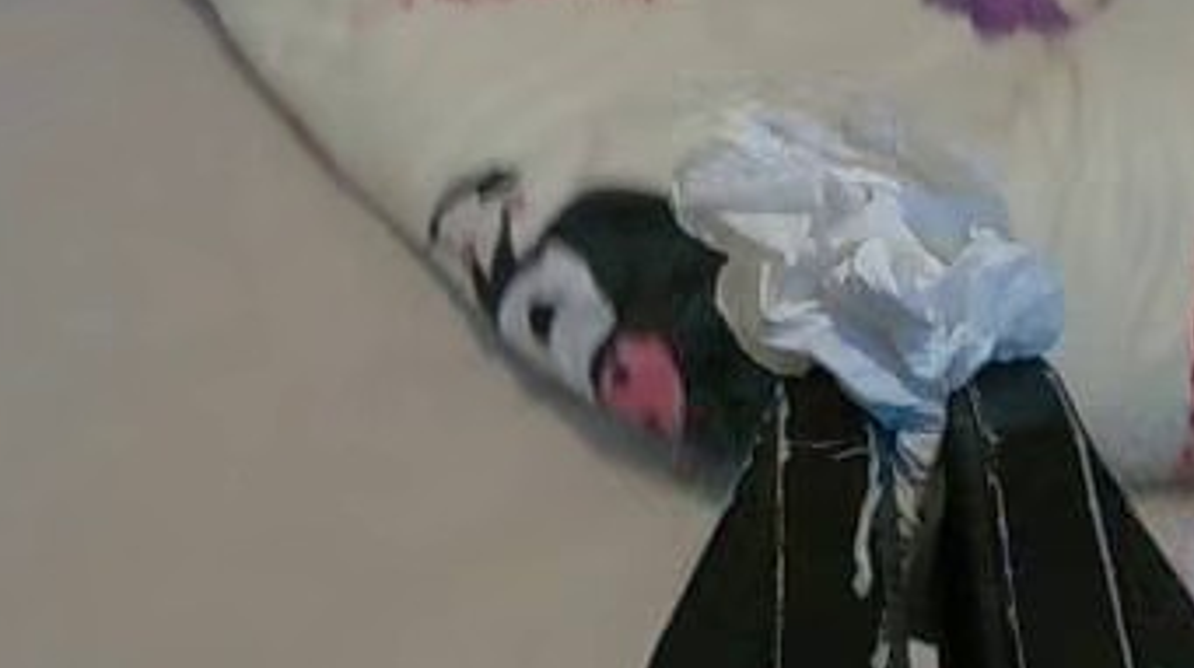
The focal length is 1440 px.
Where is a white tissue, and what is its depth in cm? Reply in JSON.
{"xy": [873, 264], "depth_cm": 9.7}
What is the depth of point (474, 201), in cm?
54.3
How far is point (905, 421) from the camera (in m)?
0.09
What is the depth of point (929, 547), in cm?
9.2
